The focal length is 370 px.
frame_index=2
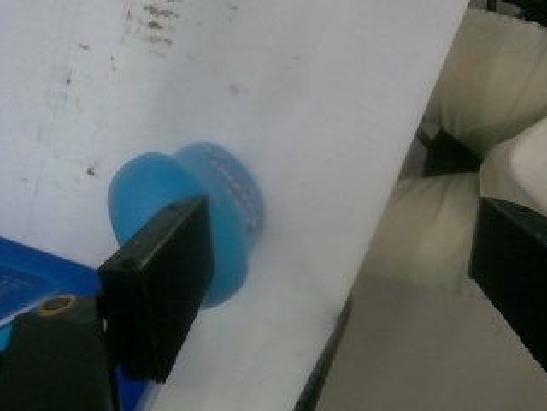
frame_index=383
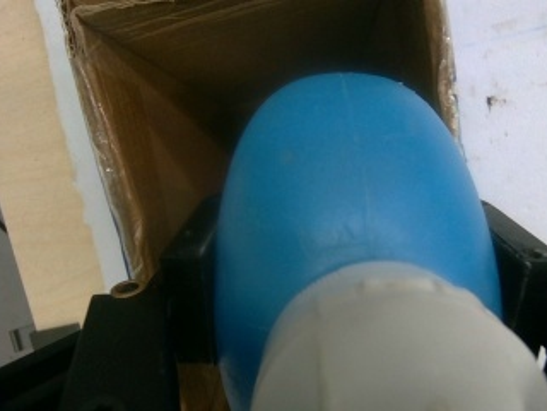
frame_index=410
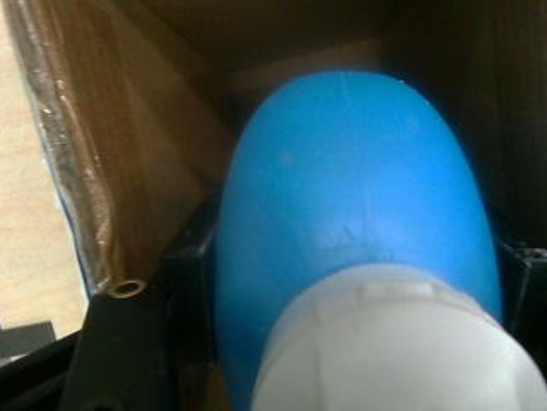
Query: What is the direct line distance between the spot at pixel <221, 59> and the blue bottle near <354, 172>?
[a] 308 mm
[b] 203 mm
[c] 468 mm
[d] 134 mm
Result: d
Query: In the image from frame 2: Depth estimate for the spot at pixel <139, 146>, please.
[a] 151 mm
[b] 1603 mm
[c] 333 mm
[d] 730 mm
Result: c
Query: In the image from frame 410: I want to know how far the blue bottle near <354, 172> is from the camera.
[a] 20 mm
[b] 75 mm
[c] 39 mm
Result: b
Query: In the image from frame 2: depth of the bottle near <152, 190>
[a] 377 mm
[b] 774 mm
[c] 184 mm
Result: c
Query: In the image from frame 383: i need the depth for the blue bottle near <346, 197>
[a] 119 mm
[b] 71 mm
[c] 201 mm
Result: b
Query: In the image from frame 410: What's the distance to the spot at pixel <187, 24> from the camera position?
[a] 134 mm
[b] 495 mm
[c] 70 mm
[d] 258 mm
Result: a
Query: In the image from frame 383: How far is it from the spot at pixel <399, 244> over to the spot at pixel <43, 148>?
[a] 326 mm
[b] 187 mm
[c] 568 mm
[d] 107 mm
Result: a
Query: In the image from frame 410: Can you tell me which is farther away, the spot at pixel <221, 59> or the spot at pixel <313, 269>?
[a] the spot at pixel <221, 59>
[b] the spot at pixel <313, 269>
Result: a
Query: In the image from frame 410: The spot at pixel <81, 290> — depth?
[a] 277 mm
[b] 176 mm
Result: a
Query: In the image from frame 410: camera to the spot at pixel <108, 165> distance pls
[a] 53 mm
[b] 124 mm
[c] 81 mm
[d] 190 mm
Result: c
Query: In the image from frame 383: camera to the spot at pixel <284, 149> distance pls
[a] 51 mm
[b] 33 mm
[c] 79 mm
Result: c
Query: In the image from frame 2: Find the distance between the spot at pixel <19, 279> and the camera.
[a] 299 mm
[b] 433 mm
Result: a
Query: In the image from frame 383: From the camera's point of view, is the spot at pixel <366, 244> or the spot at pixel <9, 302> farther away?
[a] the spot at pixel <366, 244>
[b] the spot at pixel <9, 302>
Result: b
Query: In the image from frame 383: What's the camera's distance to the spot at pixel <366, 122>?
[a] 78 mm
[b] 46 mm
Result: a
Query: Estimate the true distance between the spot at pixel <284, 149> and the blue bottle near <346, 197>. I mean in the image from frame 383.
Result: 18 mm
